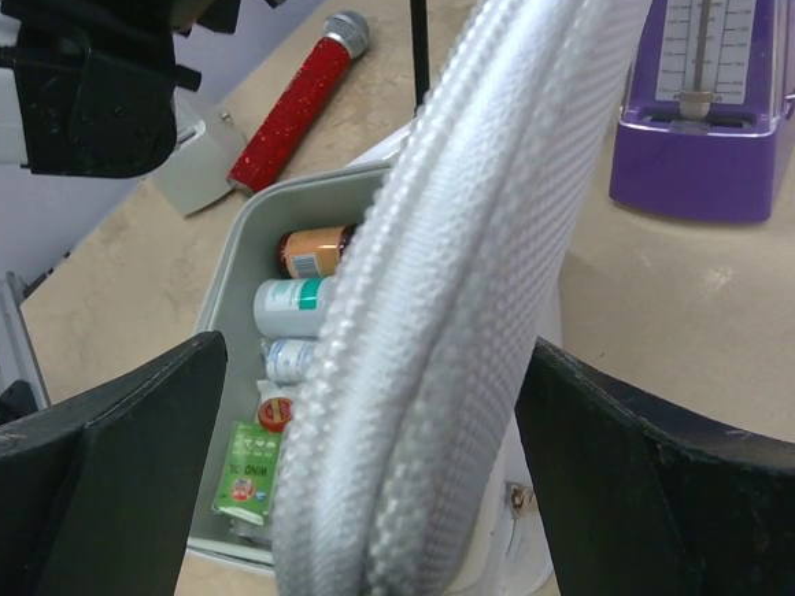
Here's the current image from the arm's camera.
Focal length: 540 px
What about the purple metronome at (717,103), within 46 centimeters of the jaw tips? Reply YES or NO. Answer: YES
Lateral offset direction of the microphone at (302,96) relative to the TCP: left or right? Use a full sentence. Answer: From the hand's current position, the microphone at (302,96) is to the left.
How far in the gripper's pointing direction does the microphone at (302,96) lie beyond the fingertips? Use a full sentence. Answer: Measured along the approach axis, the fingertips are short of the microphone at (302,96) by 40.1 centimeters.
